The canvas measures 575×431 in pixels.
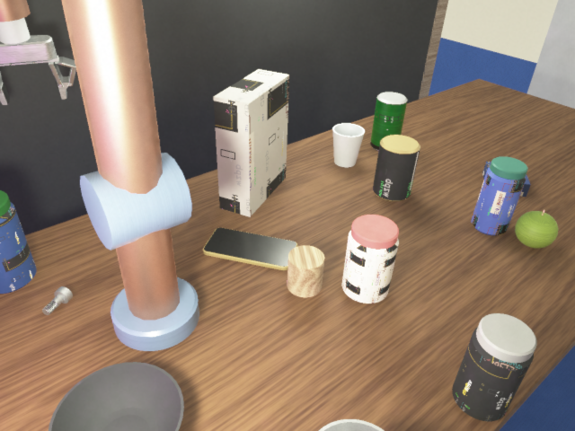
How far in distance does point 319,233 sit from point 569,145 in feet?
2.422

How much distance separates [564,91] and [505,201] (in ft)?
5.770

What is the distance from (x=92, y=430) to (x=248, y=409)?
0.168m

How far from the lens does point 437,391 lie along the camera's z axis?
1.868 feet

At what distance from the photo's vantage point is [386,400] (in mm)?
557

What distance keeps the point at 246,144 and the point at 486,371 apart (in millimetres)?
481

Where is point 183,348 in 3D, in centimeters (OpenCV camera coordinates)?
(-13.4, 17.2, 60.9)

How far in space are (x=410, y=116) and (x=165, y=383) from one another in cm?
98.1

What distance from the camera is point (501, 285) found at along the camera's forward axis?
2.386 ft

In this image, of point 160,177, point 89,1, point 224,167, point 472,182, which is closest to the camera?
point 89,1

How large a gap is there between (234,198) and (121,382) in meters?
0.391

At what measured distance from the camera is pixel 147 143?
47.3 centimetres

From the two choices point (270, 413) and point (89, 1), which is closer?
point (89, 1)

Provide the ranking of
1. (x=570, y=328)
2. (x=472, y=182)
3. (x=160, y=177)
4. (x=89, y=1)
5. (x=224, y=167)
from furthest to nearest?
(x=472, y=182) → (x=224, y=167) → (x=570, y=328) → (x=160, y=177) → (x=89, y=1)

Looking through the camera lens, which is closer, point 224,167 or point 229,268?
point 229,268

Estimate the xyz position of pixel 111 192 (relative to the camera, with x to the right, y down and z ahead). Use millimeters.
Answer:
(-179, -23, 482)

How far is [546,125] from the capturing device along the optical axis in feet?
4.083

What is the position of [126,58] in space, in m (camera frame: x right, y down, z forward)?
(-0.142, -0.138, 0.416)

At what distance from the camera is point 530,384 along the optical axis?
58.2 centimetres

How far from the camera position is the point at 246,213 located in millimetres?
852

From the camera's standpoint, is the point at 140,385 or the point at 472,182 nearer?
the point at 140,385

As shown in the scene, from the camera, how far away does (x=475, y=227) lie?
840mm

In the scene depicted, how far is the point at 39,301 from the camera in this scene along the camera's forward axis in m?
0.668
